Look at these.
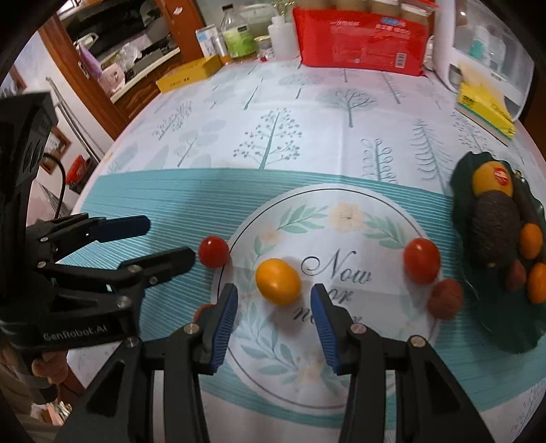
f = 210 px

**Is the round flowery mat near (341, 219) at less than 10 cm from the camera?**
No

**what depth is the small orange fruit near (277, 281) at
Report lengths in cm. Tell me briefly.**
Approximately 14.0 cm.

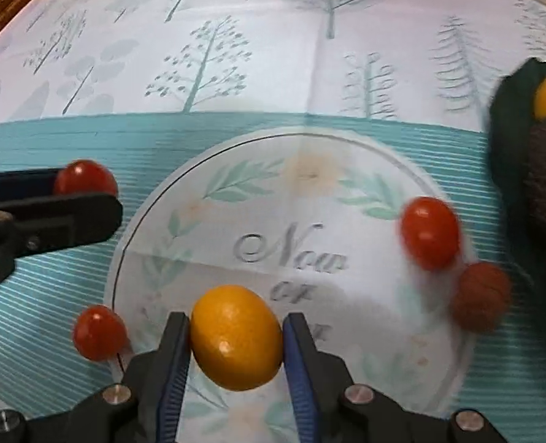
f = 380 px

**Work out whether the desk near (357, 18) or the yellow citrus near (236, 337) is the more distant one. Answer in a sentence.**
The desk is more distant.

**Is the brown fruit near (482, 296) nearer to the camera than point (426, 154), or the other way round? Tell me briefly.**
The brown fruit near (482, 296), I think.

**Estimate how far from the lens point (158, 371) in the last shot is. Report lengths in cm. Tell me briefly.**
Depth: 8.2 cm.

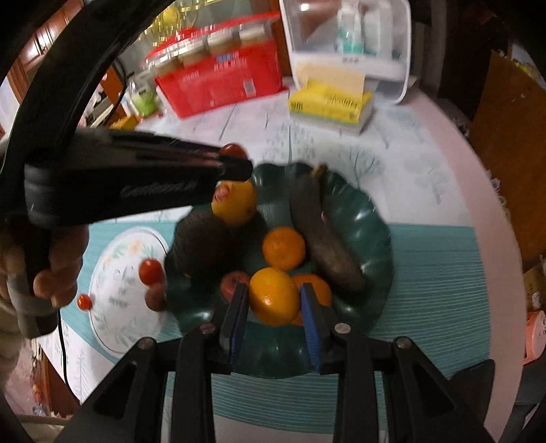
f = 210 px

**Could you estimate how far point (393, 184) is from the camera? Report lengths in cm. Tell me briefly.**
Maybe 24.3 cm.

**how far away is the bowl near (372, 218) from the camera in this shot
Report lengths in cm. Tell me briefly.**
Roughly 19.7 cm from the viewpoint.

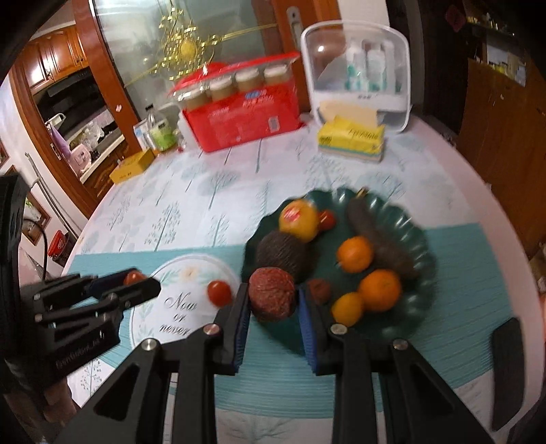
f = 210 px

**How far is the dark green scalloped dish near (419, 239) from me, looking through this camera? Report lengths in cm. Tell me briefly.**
Around 21.9 cm.

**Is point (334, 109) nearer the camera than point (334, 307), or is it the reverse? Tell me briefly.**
Point (334, 307), I think.

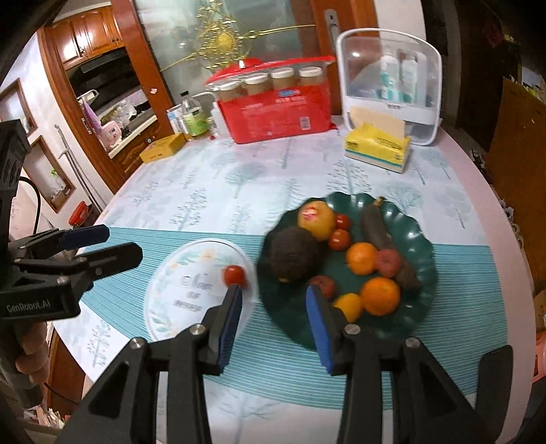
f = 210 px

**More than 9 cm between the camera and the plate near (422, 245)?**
Yes

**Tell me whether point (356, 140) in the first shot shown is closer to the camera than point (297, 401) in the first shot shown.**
No

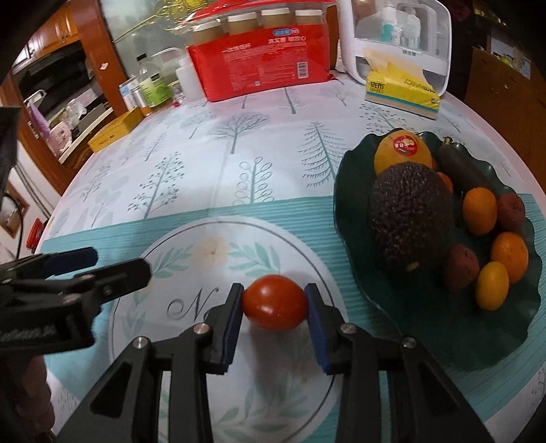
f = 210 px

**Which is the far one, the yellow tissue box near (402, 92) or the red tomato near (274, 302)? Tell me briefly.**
The yellow tissue box, by depth.

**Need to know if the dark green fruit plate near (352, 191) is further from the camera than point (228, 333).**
Yes

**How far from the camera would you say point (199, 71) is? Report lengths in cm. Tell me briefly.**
31.1 cm from the camera.

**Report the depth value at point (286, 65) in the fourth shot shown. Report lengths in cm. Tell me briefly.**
About 37.7 cm from the camera.

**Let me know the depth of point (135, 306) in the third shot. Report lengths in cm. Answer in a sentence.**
It's about 22.3 cm away.

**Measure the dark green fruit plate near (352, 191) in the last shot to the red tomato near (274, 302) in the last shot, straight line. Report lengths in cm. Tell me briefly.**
Just about 9.8 cm.

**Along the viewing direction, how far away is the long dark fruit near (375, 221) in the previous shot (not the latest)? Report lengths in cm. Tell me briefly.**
Looks like 26.0 cm.

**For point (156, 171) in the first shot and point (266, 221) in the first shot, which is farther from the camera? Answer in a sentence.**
My answer is point (156, 171) in the first shot.

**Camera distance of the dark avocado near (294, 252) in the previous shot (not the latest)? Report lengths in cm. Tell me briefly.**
Maybe 23.4 cm.

